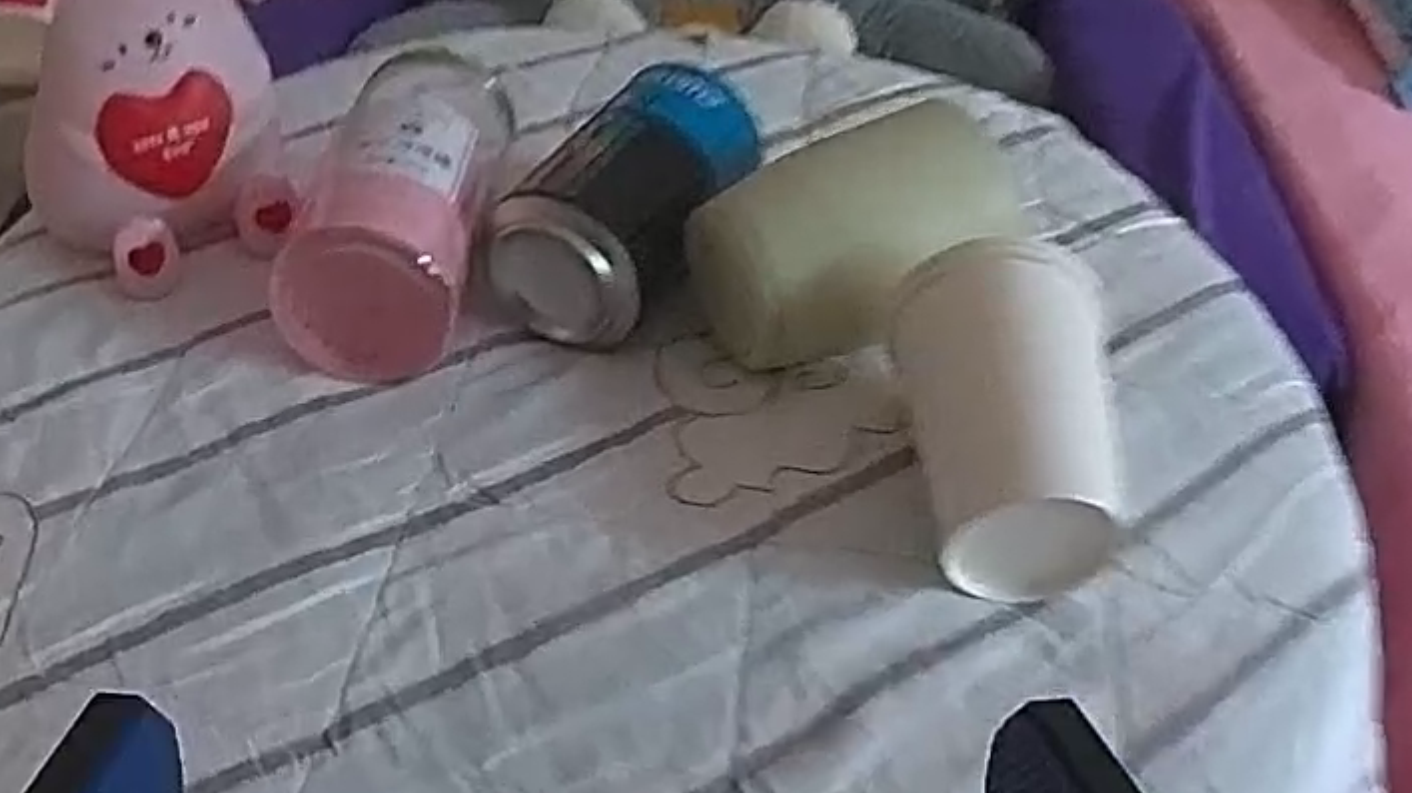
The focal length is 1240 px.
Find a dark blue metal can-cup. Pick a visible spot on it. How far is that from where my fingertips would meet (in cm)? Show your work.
Where the fingertips would meet: at (587, 735), depth ≈ 12.9 cm
Dark blue metal can-cup: at (634, 196), depth ≈ 42.1 cm
Ahead = object depth - fingertip depth = 42.1 - 12.9 = 29.2 cm
Right of the fingertips ≈ 1.8 cm
Down from the fingertips ≈ -10.5 cm
Total distance = √(ahead² + right² + down²) = √(29.2² + 1.8² + (-10.5)²) = 31.1 cm
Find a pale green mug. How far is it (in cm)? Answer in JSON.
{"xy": [853, 226], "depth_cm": 39.1}
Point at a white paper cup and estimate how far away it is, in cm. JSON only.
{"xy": [1013, 406], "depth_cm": 32.9}
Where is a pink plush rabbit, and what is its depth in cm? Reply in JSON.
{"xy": [144, 106], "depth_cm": 45.7}
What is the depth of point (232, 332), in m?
0.454
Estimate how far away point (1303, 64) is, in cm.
91.2
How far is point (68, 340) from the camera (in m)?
0.452
